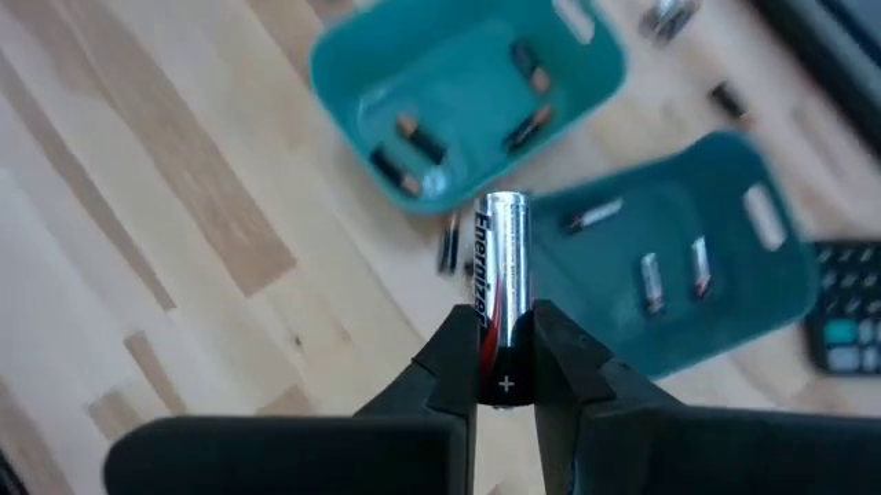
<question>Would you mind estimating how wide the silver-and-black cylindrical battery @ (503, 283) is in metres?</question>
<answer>0.013</answer>
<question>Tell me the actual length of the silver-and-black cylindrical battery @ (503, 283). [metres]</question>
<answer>0.047</answer>
